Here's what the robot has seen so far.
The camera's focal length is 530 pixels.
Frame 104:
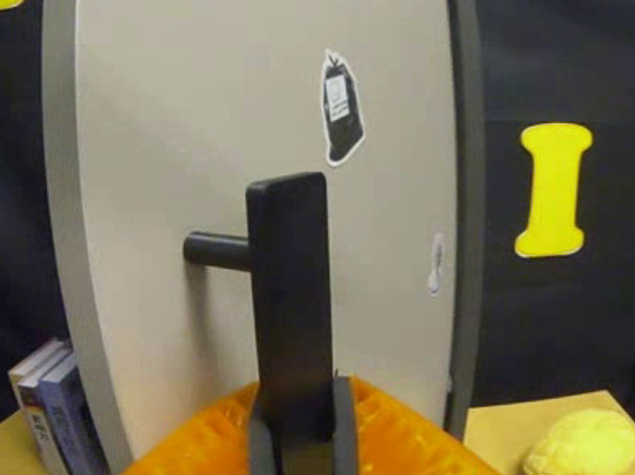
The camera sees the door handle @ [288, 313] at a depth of 0.122 m.
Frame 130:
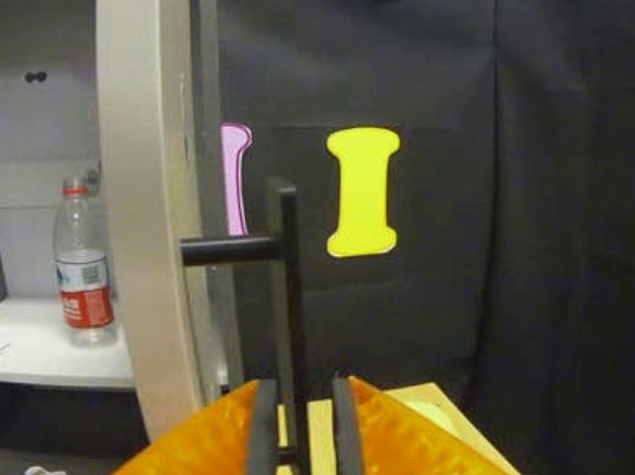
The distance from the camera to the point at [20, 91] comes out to 0.667 m.
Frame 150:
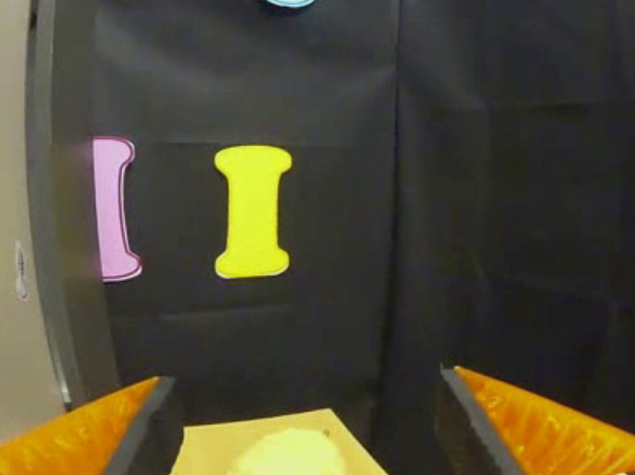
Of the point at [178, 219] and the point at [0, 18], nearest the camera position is the point at [0, 18].
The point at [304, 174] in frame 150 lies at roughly 1.140 m from the camera.
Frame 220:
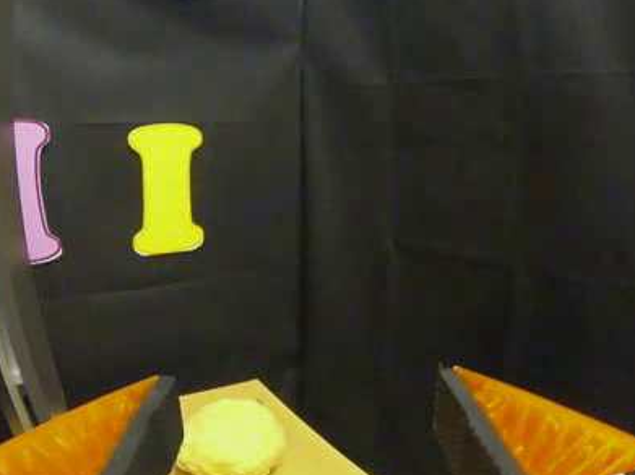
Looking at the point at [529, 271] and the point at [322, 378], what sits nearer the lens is the point at [529, 271].
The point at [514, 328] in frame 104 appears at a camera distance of 1.129 m.
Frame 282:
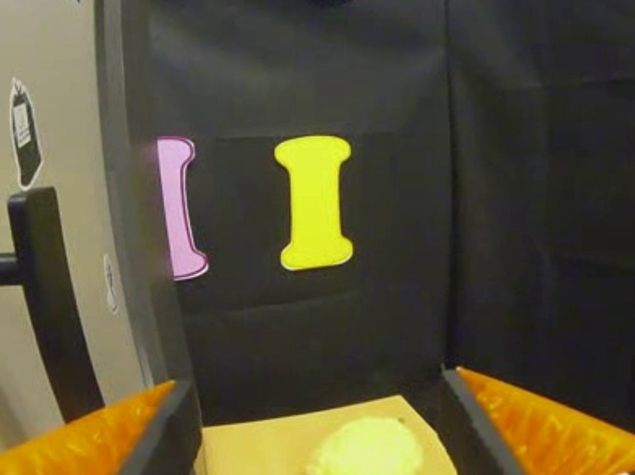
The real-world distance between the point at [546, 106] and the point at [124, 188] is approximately 0.796 m.
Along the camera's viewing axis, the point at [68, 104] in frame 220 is 0.921 m out.
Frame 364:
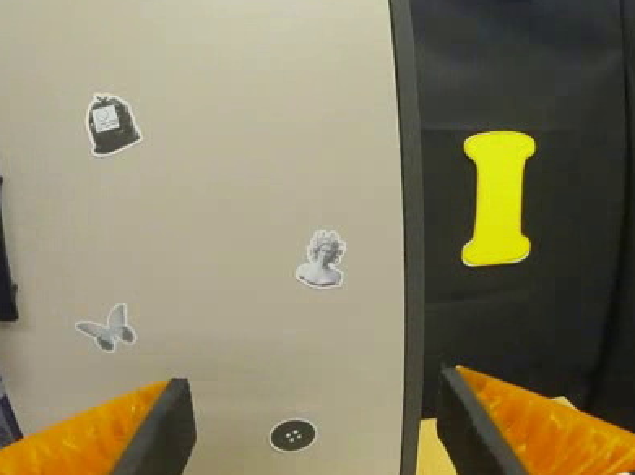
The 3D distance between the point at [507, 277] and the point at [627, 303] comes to 0.342 m.
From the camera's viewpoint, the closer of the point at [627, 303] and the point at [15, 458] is the point at [15, 458].
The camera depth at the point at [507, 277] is 1.116 m.
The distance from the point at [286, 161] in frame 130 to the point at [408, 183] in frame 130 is 0.294 m.
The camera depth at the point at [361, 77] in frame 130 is 1.071 m.
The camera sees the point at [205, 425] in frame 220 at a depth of 0.756 m.
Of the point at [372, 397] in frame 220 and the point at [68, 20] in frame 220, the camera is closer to the point at [68, 20] in frame 220.
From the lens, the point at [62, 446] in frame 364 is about 0.109 m away.
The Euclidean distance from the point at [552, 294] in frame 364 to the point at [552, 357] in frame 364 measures 0.201 m.
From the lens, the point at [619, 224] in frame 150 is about 0.683 m away.
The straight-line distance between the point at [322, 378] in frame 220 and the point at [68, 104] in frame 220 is 1.007 m.
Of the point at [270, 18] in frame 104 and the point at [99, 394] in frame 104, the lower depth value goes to the point at [99, 394] in frame 104.
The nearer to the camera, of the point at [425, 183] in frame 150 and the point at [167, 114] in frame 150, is the point at [167, 114] in frame 150.
